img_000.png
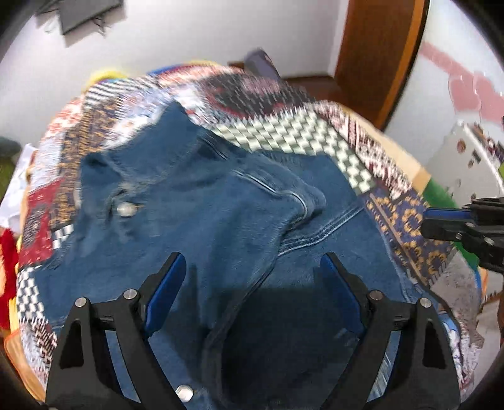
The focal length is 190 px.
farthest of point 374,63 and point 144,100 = point 374,63
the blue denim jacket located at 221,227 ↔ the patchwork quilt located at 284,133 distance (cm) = 20.2
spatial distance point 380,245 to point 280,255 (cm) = 11.6
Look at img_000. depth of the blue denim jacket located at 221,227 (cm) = 17.0
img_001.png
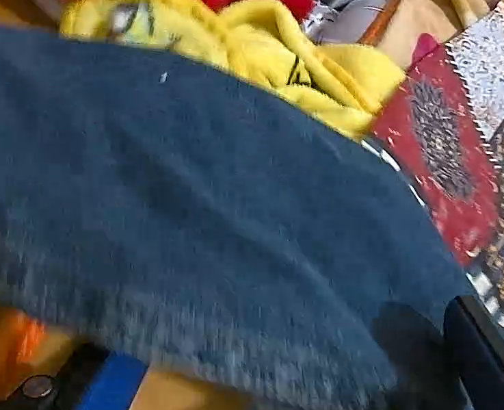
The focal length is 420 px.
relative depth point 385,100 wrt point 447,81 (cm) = -8.2
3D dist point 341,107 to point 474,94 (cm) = 23.5
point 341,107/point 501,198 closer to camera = point 341,107
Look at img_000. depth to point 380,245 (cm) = 17.2
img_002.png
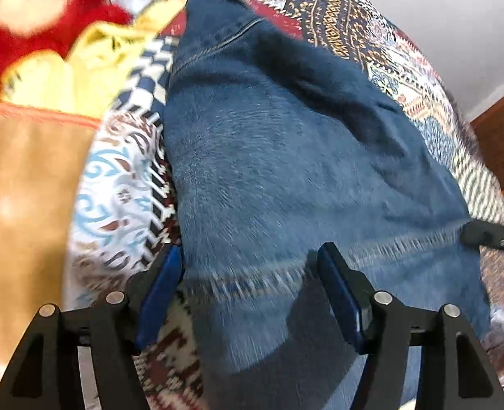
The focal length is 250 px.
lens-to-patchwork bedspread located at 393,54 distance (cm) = 33.7
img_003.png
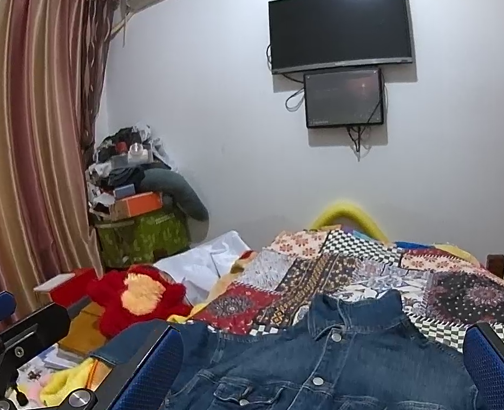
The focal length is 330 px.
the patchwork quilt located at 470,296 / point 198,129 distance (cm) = 180.4
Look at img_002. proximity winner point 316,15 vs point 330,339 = point 330,339
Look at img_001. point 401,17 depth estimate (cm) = 36.0
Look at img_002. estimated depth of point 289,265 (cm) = 10.4
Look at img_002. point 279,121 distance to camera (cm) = 12.5
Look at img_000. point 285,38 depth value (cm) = 120.6
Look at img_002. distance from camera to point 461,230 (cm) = 13.9
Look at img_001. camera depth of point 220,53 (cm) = 21.3
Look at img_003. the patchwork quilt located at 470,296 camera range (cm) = 60.8
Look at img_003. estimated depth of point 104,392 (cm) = 7.4
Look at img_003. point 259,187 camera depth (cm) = 196.7
